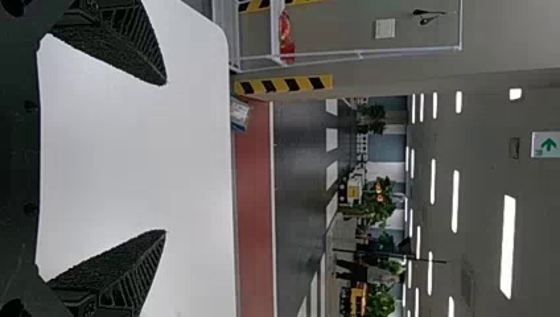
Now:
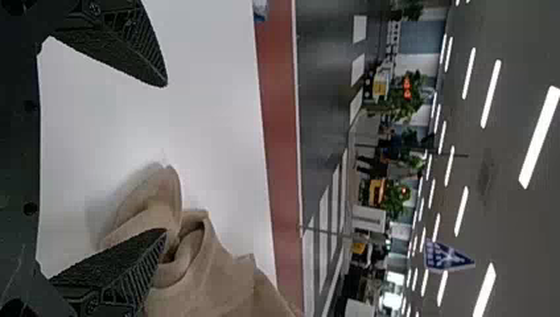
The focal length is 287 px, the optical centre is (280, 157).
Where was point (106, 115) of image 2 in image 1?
[62, 223]
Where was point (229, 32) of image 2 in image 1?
[204, 144]
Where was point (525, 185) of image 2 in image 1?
[508, 295]
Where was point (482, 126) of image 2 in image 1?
[454, 231]
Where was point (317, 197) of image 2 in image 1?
[294, 310]
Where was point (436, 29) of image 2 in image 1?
[399, 142]
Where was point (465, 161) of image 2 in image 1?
[445, 268]
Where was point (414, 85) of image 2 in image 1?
[385, 190]
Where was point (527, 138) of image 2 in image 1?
[497, 243]
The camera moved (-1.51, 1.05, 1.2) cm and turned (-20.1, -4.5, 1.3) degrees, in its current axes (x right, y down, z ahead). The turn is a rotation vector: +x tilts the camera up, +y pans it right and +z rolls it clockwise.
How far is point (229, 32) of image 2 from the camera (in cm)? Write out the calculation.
In image 1: (204, 144)
Lens distortion: small
Corrected for the turn = (204, 144) rotated by (20.1, 4.5, -1.3) degrees = (221, 40)
Parallax in x = 221 - 229 = -8 px, too small to triangulate
Estimated depth ≈ 51.4 cm
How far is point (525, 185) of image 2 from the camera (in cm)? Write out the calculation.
In image 1: (508, 295)
Lens distortion: small
Corrected for the turn = (508, 295) rotated by (20.1, 4.5, -1.3) degrees = (524, 185)
Parallax in x = 524 - 525 = -1 px, too small to triangulate
Estimated depth ≈ 367.0 cm
